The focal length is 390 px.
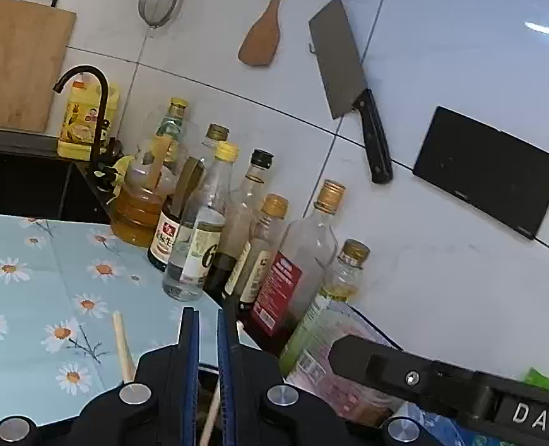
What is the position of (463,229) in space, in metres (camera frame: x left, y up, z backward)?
(-0.220, -0.007, -0.414)

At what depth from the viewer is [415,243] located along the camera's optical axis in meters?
0.457

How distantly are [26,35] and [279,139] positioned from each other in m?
0.781

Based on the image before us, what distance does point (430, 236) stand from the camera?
17.48 inches

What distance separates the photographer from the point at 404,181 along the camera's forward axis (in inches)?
18.61

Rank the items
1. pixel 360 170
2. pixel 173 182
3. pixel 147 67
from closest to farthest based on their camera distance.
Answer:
1. pixel 360 170
2. pixel 173 182
3. pixel 147 67

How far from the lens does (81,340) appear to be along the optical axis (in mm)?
414

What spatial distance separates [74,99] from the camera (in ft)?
3.131

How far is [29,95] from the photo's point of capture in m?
0.892

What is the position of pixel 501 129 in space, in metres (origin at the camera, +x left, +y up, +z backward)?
(-0.261, 0.102, -0.379)

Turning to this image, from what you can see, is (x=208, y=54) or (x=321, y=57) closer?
(x=321, y=57)

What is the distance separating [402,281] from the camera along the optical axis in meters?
0.467

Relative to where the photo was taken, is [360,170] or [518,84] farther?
[360,170]

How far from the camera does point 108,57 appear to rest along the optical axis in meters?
1.005

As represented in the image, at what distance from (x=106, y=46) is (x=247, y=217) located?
0.785m

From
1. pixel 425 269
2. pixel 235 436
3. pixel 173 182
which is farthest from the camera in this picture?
pixel 173 182

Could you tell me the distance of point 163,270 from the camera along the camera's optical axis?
2.130ft

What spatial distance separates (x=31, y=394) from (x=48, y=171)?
2.713 ft

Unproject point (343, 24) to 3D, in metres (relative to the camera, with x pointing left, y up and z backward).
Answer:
(-0.111, 0.290, -0.518)

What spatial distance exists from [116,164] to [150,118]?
156mm

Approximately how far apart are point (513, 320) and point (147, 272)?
55.0cm

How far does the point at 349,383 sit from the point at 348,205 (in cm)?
23.8

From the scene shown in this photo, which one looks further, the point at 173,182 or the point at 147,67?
the point at 147,67
